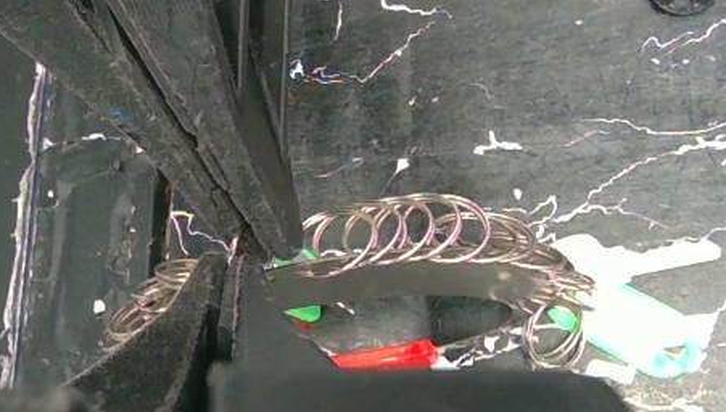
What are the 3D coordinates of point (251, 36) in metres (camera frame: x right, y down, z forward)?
(-0.026, -0.039, 0.157)

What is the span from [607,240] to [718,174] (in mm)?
41

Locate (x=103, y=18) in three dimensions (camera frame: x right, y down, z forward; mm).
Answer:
(-46, -33, 117)

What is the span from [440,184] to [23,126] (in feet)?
0.645

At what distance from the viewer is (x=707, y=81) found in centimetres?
25.2

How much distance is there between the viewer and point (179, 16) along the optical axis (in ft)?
0.380

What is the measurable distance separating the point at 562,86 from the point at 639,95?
0.083 feet

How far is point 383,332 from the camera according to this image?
0.257 m

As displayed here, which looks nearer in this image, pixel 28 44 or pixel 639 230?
pixel 28 44

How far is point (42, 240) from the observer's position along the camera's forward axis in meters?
0.298

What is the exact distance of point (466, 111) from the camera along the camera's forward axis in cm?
26.8

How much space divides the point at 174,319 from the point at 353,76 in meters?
0.194

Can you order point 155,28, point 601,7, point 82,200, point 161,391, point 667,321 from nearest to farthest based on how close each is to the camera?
point 161,391 → point 155,28 → point 667,321 → point 601,7 → point 82,200

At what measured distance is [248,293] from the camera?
0.114 m

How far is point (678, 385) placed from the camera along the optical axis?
234 mm

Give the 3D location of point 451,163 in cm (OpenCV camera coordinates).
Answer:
(3.1, -1.6, 26.5)

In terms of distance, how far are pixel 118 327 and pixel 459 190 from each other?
0.474ft

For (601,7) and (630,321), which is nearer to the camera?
(630,321)

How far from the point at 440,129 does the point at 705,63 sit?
3.57 inches

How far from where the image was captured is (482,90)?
268 millimetres

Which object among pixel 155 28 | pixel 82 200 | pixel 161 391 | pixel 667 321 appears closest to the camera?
pixel 161 391

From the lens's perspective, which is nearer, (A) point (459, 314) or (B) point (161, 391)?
(B) point (161, 391)

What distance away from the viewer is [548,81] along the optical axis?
26.4cm
